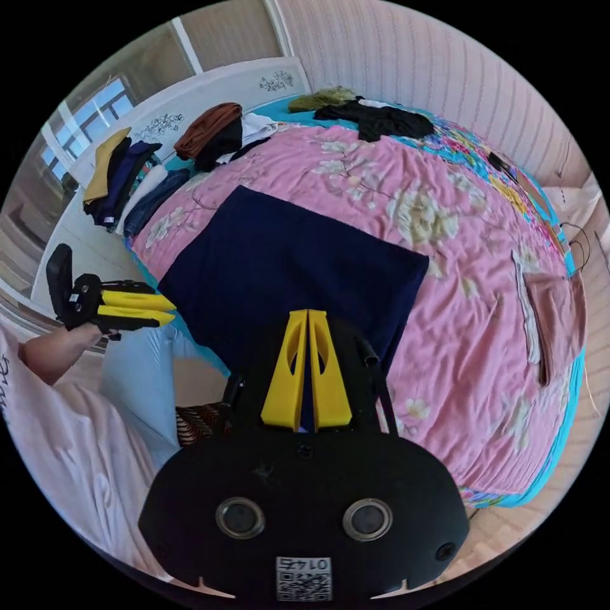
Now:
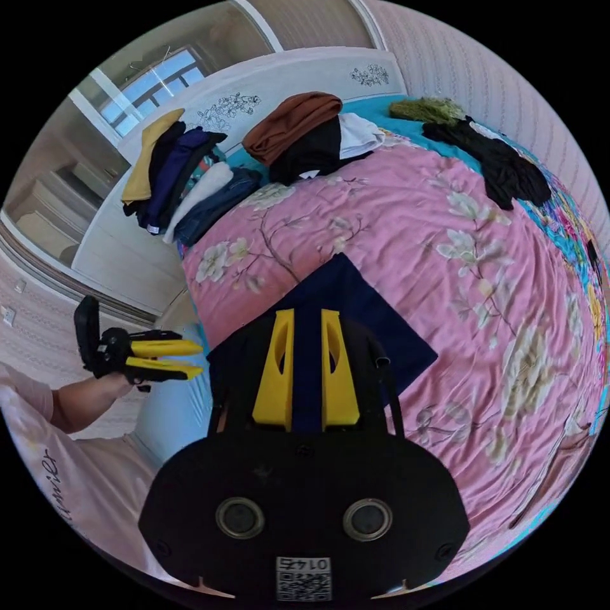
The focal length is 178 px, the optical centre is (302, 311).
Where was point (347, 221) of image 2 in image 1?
[249, 175]
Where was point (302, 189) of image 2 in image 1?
[219, 170]
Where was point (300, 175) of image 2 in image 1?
[217, 161]
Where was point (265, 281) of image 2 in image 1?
[198, 223]
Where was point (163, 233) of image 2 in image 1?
[116, 225]
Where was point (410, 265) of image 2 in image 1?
[294, 183]
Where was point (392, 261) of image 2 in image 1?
[280, 183]
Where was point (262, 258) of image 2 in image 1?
[195, 210]
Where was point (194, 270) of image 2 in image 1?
[143, 244]
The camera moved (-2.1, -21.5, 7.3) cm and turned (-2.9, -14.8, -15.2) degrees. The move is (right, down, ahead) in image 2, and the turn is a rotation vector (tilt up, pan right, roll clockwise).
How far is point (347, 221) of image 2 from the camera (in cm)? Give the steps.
In image 1: (249, 175)
Lens distortion: too large to triangulate
Depth ≈ 28.2 cm
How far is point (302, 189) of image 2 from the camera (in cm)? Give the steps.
In image 1: (219, 170)
Lens distortion: too large to triangulate
Depth ≈ 35.6 cm
